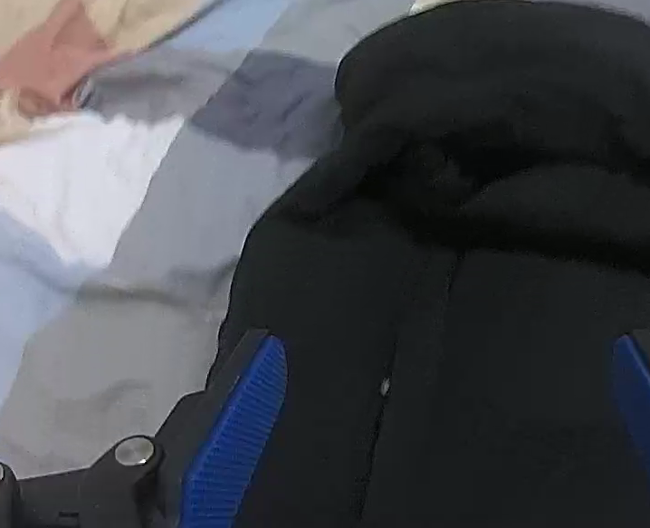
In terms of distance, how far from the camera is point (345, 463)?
9.37 inches

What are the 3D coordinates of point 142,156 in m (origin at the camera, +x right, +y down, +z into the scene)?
(-0.157, -0.085, 0.450)

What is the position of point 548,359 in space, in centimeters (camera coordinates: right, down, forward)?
(12.2, 5.6, 29.2)

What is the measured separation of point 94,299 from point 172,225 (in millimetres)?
83

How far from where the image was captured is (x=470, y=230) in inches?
14.06

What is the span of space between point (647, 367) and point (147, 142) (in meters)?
0.451

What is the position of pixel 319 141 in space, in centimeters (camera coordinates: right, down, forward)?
(-0.7, -11.0, 50.1)

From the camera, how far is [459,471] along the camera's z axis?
0.786 ft

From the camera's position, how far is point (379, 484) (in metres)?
0.232

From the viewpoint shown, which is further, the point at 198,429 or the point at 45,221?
the point at 45,221

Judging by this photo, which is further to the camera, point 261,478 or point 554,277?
point 554,277

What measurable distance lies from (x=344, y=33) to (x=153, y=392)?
530mm

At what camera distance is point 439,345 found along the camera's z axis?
297 millimetres

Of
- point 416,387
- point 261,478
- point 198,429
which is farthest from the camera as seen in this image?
point 416,387

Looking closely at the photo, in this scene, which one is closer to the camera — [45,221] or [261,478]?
[261,478]

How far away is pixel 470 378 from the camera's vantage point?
28.1 centimetres

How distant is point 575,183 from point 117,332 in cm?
31.0

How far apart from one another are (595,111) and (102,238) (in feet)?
1.156

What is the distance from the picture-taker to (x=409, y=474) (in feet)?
0.777

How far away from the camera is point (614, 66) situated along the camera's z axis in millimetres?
331

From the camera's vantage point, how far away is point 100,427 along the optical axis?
285 mm

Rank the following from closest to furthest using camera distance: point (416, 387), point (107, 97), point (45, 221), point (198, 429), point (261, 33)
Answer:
1. point (198, 429)
2. point (416, 387)
3. point (45, 221)
4. point (107, 97)
5. point (261, 33)

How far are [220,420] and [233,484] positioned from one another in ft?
0.038
